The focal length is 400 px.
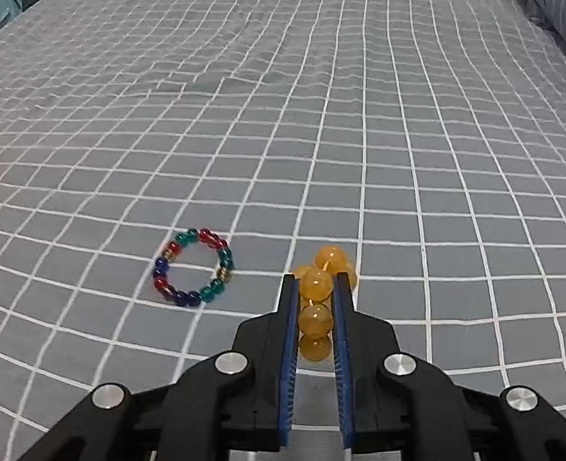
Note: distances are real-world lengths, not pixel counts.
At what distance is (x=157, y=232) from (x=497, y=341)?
26.7cm

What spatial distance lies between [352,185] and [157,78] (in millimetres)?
376

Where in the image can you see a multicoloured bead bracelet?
(193,267)

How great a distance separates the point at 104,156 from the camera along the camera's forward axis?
15.75 inches

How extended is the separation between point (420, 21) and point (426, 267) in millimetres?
644

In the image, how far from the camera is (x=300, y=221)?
1.052ft

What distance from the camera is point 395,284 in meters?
0.27

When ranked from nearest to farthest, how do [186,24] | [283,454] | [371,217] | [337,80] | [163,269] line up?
[283,454]
[163,269]
[371,217]
[337,80]
[186,24]

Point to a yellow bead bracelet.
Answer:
(317, 293)

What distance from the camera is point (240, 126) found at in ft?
1.46

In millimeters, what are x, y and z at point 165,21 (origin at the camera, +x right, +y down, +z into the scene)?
(-265, -440, 739)

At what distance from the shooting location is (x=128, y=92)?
1.727ft

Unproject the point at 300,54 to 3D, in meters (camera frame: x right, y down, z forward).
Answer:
(0.025, -0.290, 0.608)

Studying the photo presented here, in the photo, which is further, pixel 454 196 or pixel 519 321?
pixel 454 196

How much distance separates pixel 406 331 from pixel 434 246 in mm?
86

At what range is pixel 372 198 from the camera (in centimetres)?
34.2

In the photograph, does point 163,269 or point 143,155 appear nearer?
point 163,269

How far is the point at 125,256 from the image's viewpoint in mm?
293

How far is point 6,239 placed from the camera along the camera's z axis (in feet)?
0.99
